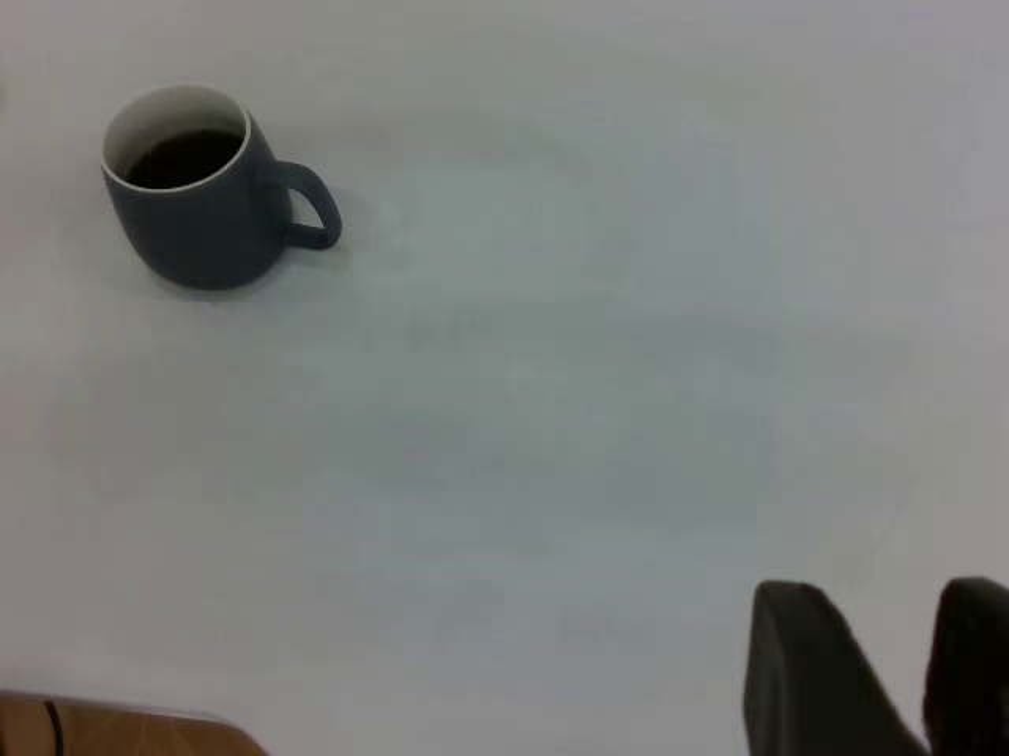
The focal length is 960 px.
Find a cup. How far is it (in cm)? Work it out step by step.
Pixel: (197, 188)
Endpoints: (172, 87), (257, 279)
Size in pixels = sqrt((257 - 172)^2 + (279 - 87)^2) = 210 px
Actual size ≈ 11.7 cm
Distance from the camera = focal length * actual size / size in pixels = 960 * 11.7 / 210 = 53.5 cm
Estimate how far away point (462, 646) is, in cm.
47.9
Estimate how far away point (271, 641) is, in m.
0.48
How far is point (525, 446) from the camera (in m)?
0.53
